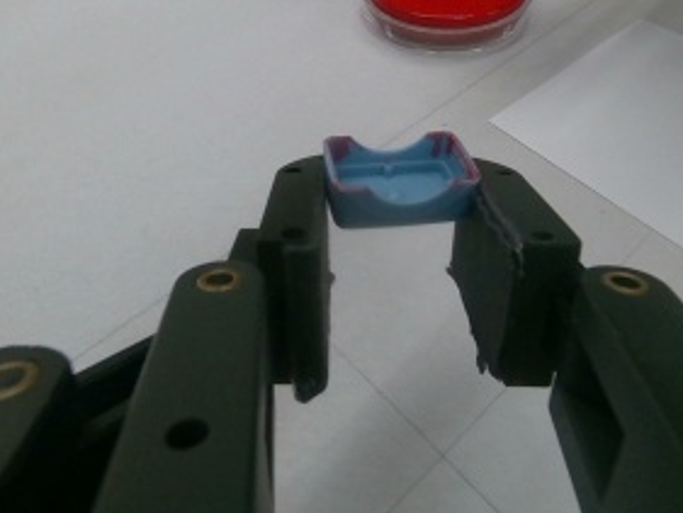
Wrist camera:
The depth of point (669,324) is 0.069 m.
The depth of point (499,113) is 0.206 m.
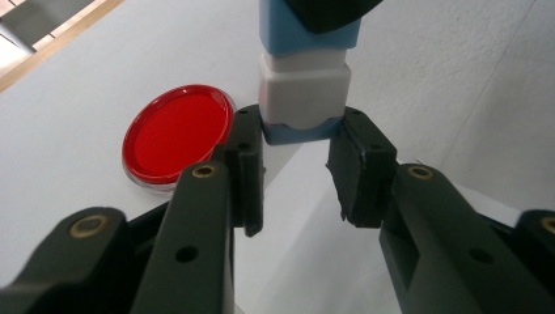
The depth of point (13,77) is 0.351 m.
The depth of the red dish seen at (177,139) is 0.177 m.
